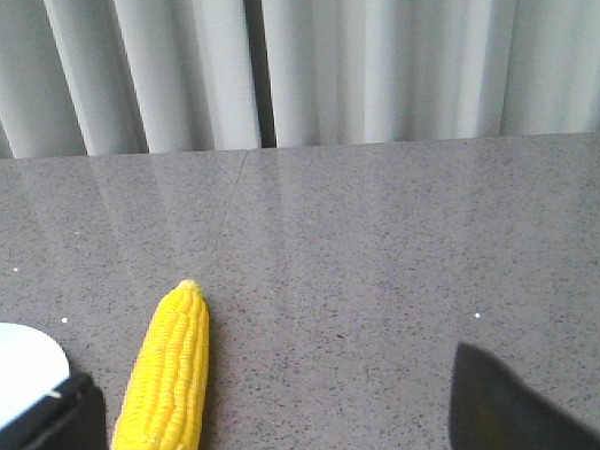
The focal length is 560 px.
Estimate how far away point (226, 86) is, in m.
0.71
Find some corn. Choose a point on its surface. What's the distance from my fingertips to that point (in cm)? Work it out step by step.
Where the fingertips would meet: pixel (284, 409), depth ≈ 11.7 cm
Corn: pixel (161, 419), depth ≈ 32.2 cm
Forward = object depth - fingertip depth = 32.2 - 11.7 = 20.5 cm
Right of the fingertips ≈ -6.5 cm
Down from the fingertips ≈ 6.2 cm
Total distance = sqrt(forward^2 + right^2 + down^2) = sqrt(20.5^2 + (-6.5)^2 + 6.2^2) = 22.4 cm
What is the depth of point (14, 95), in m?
0.75
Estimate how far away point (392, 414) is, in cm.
36.7
